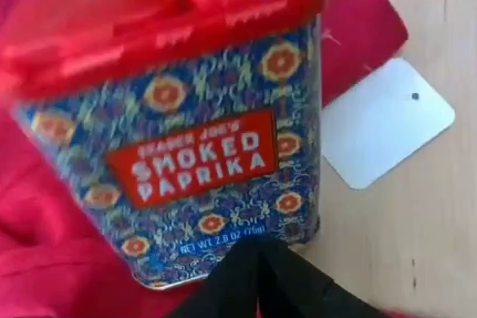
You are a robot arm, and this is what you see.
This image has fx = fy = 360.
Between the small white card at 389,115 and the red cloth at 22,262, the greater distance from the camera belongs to the small white card.
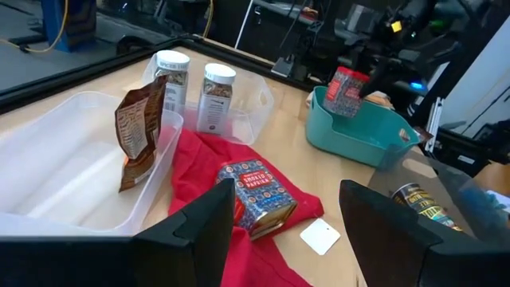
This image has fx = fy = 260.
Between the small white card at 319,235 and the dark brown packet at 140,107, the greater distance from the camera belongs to the small white card.
